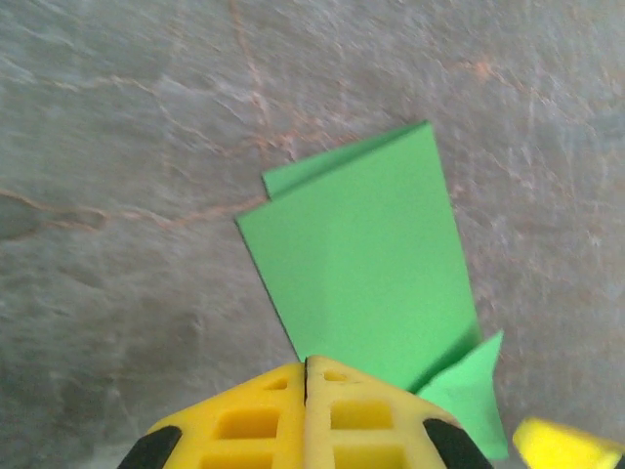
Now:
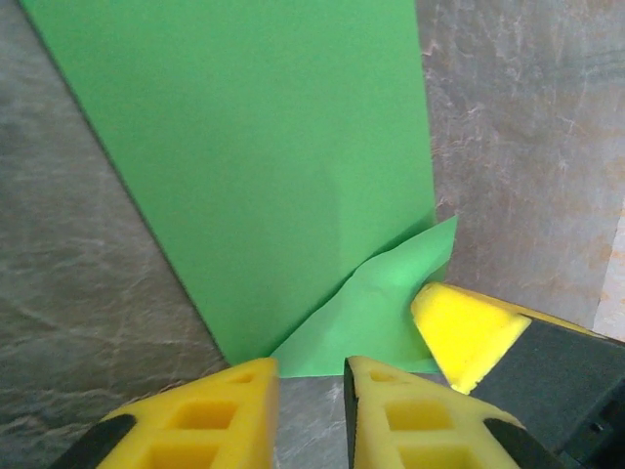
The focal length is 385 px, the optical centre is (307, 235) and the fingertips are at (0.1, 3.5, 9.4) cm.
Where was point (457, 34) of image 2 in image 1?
[474, 175]
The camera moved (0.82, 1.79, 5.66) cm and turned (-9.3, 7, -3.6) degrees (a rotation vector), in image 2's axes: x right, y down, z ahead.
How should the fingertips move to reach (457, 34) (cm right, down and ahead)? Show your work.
Match in image 1: (474, 175)
Lens distortion: small
Corrected for the turn = (474, 175) rotated by (9.3, -7, 3.6) degrees = (431, 122)
Disparity in y = 122 - 34 = 88 px
Pixels from centre = 122 - 235 = -113 px
Depth = (focal length * move down - pixels from centre * move ahead) / disparity = (385 * 1.79 - (-113) * 5.66) / 88 = (689.15 - (-639.58)) / 88 = 1328.73 / 88 = 15.1 cm
Right of the camera = (x - centre x) * depth / focal length = (457 - 307) * 15.1 / 385 = 5.9 cm
Down from the camera = (y - centre y) * depth / focal length = (34 - 235) * 15.1 / 385 = -7.9 cm
Offset = (right, down, depth) - fingertips = (5.9, -7.9, 15.1) - (0.1, 3.5, 9.4) = (5.8, -11.4, 5.7) cm
Would the fingertips close on that exact spot? no
